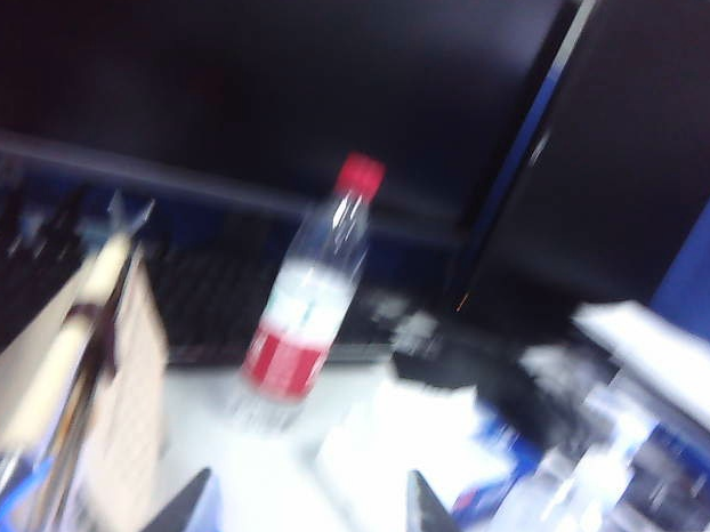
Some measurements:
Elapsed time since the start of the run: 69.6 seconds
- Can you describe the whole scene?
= A tilted, blurry view shows a pale work surface with a red-capped bottle near the middle and large dark screens behind it. Pens or similar thin items stand in a holder on the left, and a jumble of white, black and blue items lies on the right. The dark tips of a gripper poke in at the bottom edge.
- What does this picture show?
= It is a blurry view of a cluttered desk with a plastic bottle standing in front of dark monitors.
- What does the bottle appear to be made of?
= It appears to be made of clear plastic.
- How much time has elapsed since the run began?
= 69.6 seconds
- For the point at [501, 312] and the box at [397, 445], which is farther from the camera?
= point at [501, 312]
- What distance is the table at [260, 462] from the camera at, in cm? Digits only.
= 40
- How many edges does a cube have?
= A cube has twelve edges.
